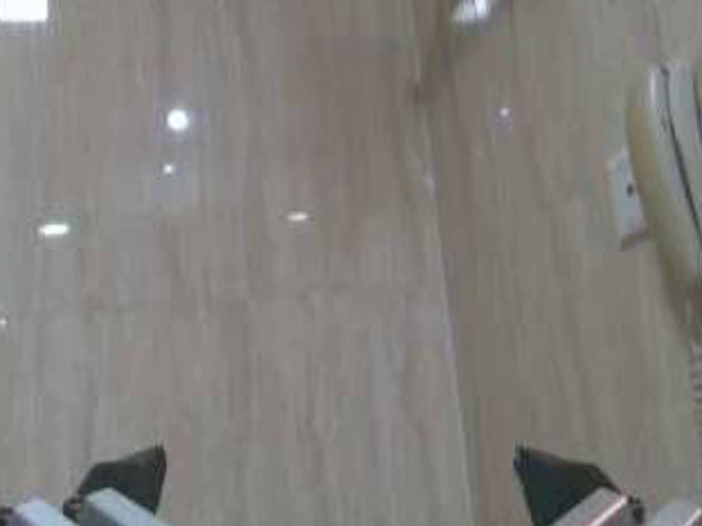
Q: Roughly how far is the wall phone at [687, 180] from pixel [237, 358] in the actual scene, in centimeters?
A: It comes to 82.7 centimeters.
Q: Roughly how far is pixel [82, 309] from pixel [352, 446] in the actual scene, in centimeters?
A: It comes to 54.8 centimeters.
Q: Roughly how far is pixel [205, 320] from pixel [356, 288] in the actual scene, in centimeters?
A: It comes to 31.2 centimeters.
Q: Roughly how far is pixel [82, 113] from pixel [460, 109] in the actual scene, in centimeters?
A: It comes to 74.2 centimeters.
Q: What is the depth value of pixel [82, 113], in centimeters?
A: About 138.2 centimeters.
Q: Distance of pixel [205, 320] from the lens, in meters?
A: Close to 1.396 meters.
